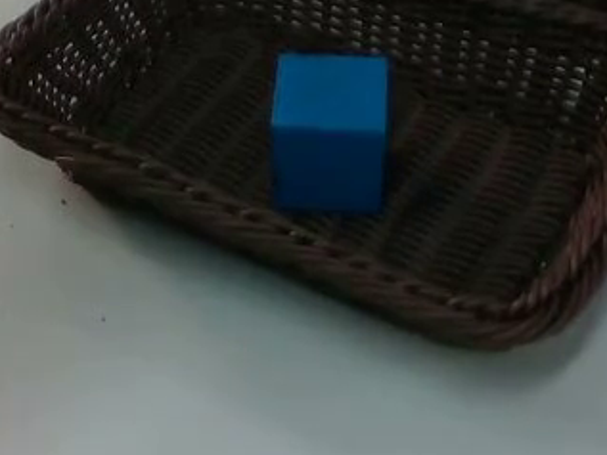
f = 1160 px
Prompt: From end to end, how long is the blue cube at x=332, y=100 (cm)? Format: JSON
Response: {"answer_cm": 6.9}

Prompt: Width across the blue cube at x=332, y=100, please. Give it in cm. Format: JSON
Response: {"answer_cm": 4.8}

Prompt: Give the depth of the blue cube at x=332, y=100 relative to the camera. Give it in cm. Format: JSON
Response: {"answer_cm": 50.0}

